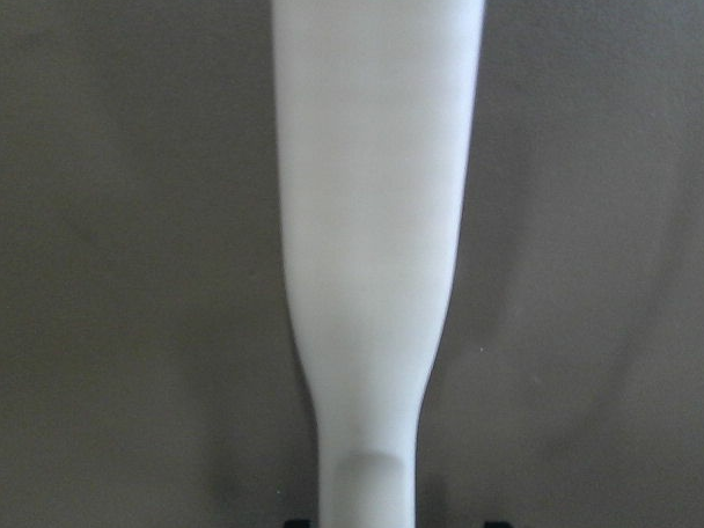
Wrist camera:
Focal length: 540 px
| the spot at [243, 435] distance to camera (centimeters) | 20.2 |
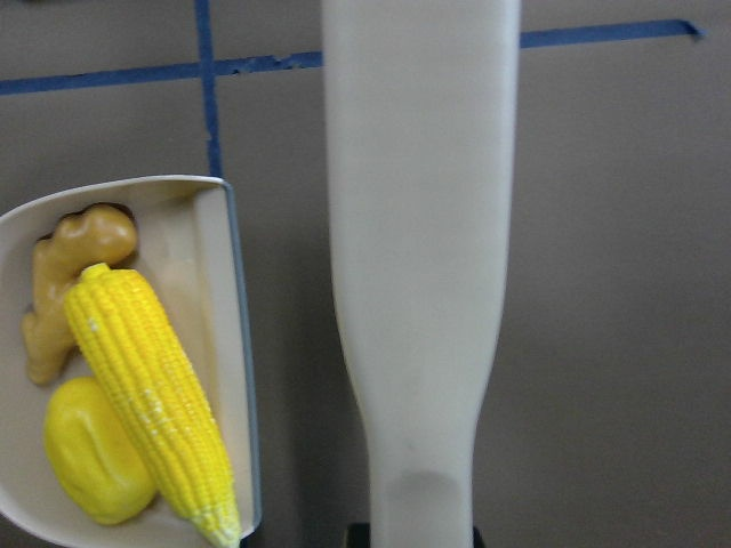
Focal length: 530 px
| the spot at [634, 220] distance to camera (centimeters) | 35.6 |
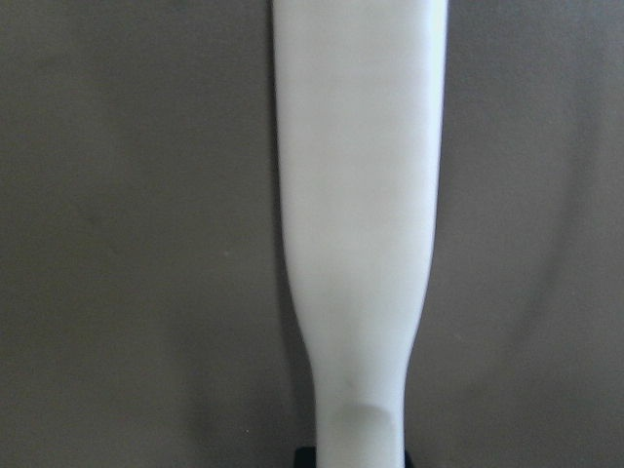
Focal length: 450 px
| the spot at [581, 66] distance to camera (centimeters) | 16.9 |
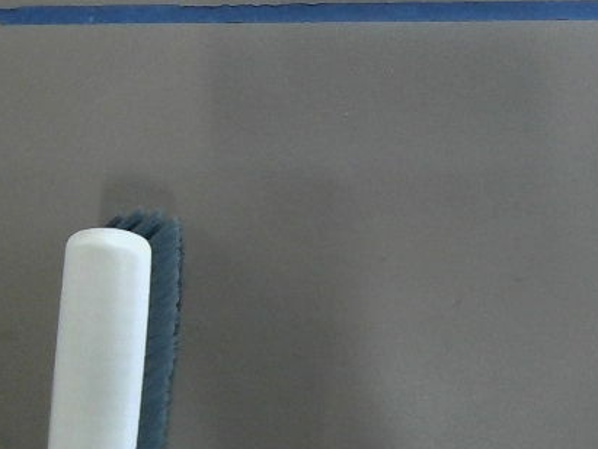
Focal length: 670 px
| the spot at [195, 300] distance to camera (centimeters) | 36.7 |
